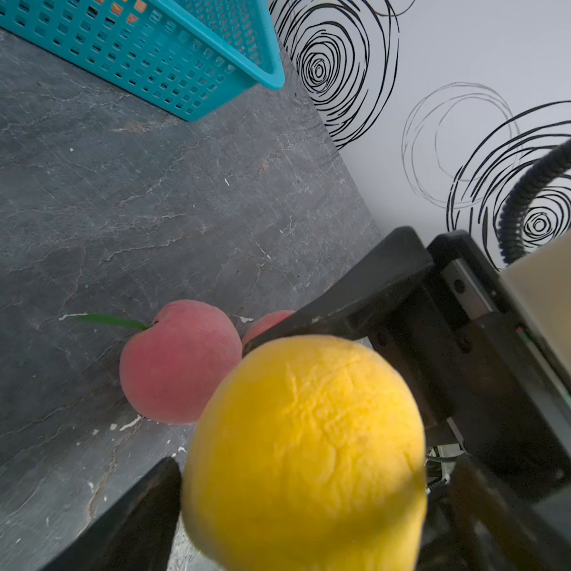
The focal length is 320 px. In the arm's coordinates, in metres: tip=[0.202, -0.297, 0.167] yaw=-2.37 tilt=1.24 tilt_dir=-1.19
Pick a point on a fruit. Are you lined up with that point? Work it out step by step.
Fruit: pixel (307, 455)
Going straight down, the gripper lands at: (109, 494)
Offset right in the picture ≈ -0.019 m, after correcting for the viewing angle (in raw pixels, the point is right of the landing spot)
Offset up in the picture ≈ 0.000 m
Picture right, in the arm's axes = (cos(yaw), sin(yaw)) = (cos(-2.37), sin(-2.37)) = (-0.717, -0.697)
Picture up, in the arm's axes = (-sin(yaw), cos(yaw)) = (0.697, -0.717)
Move = offset right × picture right + offset up × picture up = -0.019 × (-0.717, -0.697) + 0.000 × (0.697, -0.717) = (0.014, 0.013) m
Goal = tip + move = (0.202, -0.297) + (0.014, 0.013) = (0.216, -0.284) m
Distance to move = √(0.014² + 0.013²) = 0.019 m
Lined up (within 0.02 m)? 0.019 < 0.02, so yes
